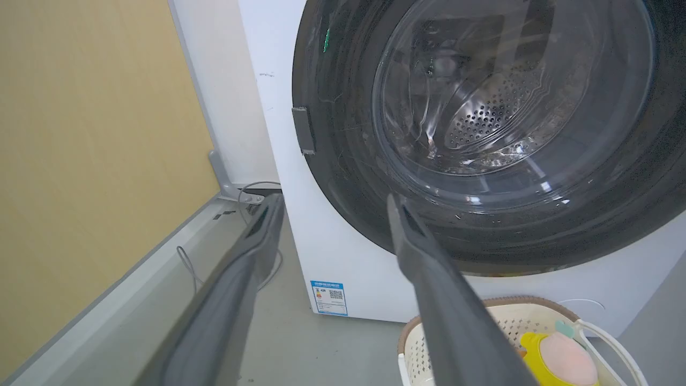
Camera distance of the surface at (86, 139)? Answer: approximately 615 millimetres
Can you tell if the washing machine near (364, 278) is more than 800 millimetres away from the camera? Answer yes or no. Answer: no
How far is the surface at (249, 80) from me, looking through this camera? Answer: approximately 895 millimetres
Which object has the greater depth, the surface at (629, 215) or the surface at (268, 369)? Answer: the surface at (268, 369)
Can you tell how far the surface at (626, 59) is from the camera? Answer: approximately 270 millimetres
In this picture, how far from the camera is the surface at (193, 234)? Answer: approximately 973 millimetres
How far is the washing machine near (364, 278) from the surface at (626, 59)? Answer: approximately 481 millimetres
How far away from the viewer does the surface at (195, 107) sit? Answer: approximately 935 millimetres
